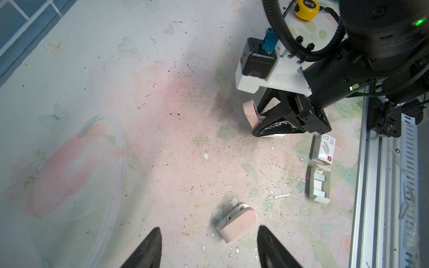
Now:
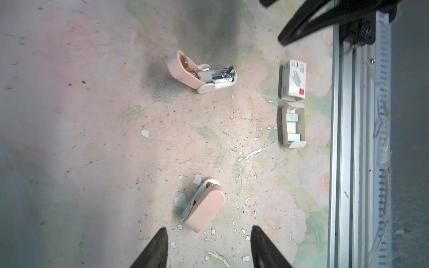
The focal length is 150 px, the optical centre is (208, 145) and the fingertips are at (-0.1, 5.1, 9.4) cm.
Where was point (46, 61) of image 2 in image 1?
[162, 98]
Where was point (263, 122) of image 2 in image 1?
[294, 174]
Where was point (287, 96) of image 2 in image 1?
[316, 159]
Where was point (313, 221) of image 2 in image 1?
out of view
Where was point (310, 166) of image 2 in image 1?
[332, 224]
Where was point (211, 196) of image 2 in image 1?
[247, 215]
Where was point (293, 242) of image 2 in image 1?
out of view
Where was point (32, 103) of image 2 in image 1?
[147, 119]
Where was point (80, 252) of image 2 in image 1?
[141, 226]
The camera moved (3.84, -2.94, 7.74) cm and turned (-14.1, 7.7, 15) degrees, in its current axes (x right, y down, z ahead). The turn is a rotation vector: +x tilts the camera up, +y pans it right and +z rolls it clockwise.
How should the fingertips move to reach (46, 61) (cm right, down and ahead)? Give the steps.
Match in image 1: (162, 98)
Lens distortion: small
With the camera's turn undone = (162, 98) rotated by (14.1, -7.7, -15) degrees = (114, 69)
Shift in x = 114 - 46 = 68 px
Pixels from centre = 114 - 208 = -94 px
Depth = (focal length * move right - pixels from centre * move ahead) / shift = (150 * 3.84 - (-94) * 7.74) / 68 = (576 - (-727.56)) / 68 = 1303.56 / 68 = 19.2 cm
Right of the camera: about -20.6 cm
Down from the camera: about -10.2 cm
Offset = (right, down, depth) - fingertips = (-20.6, -10.2, 19.2) - (-0.1, 5.1, 9.4) = (-20.5, -15.3, 9.8) cm
Would the fingertips close on that exact spot? no
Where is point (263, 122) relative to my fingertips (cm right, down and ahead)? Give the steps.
Match in image 1: (294, 174)
Lens distortion: small
With the camera's turn undone = (294, 174) rotated by (14.1, -7.7, -15) degrees = (269, 117)
Shift in x = 269 - 263 = 6 px, too small to triangulate
Depth: about 23.8 cm
Right of the camera: about 8.7 cm
Down from the camera: about -3.4 cm
Offset = (right, down, depth) - fingertips = (8.7, -3.4, 23.8) - (-0.1, 5.1, 9.4) = (8.8, -8.5, 14.4) cm
Would the fingertips close on that exact spot? no
